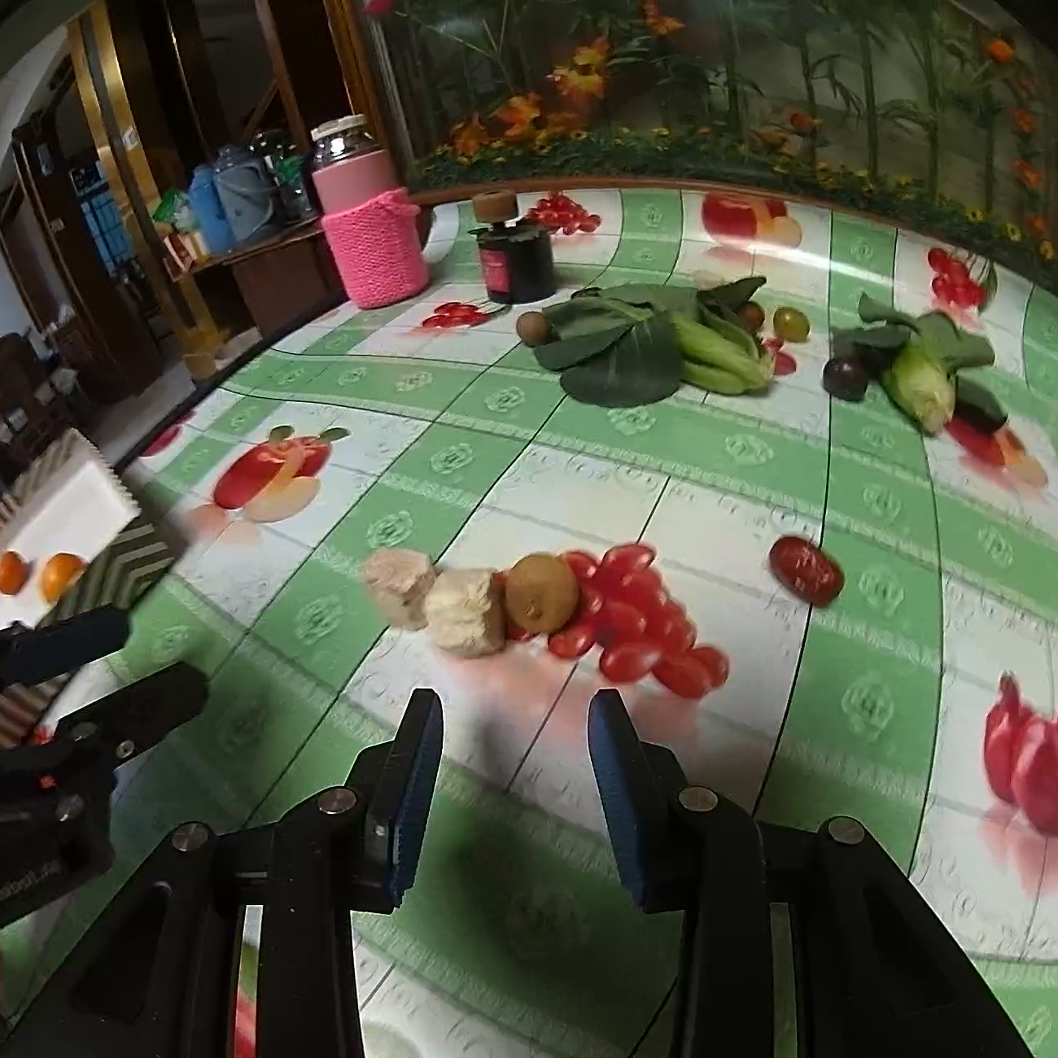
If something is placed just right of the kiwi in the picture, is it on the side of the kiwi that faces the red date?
Yes.
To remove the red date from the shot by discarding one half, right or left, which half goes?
Right.
